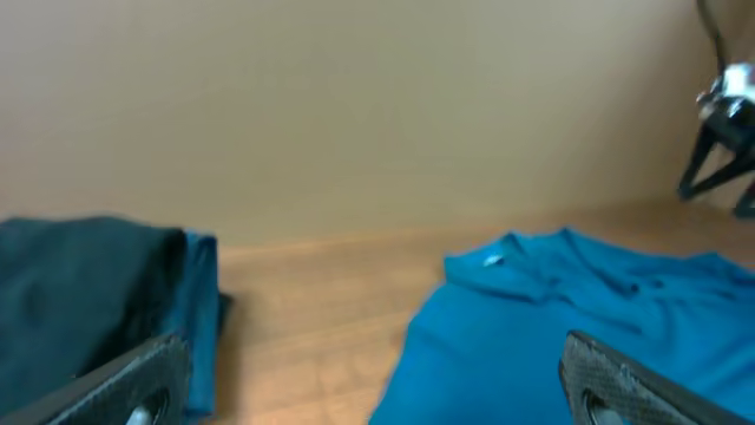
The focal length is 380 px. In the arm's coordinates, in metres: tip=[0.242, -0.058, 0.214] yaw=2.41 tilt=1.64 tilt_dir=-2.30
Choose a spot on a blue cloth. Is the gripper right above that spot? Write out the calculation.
Blue cloth: pixel (192, 319)
Spot straight below the gripper: below the picture
Error right in the picture ≈ -0.165 m
Error up in the picture ≈ 0.212 m
Picture right, in the arm's axes = (cos(yaw), sin(yaw)) = (cos(2.41), sin(2.41)) = (-0.744, 0.668)
Picture up, in the arm's axes = (-sin(yaw), cos(yaw)) = (-0.668, -0.744)
Move = error right * picture right + error up * picture up = -0.165 * (-0.744, 0.668) + 0.212 * (-0.668, -0.744) = (-0.019, -0.268) m
New position = tip + move = (0.242, -0.058) + (-0.019, -0.268) = (0.223, -0.326) m
Distance to move = sqrt((-0.019)^2 + (-0.268)^2) = 0.269 m
Lined up (within 0.02 m)? 0.269 >= 0.02, so no
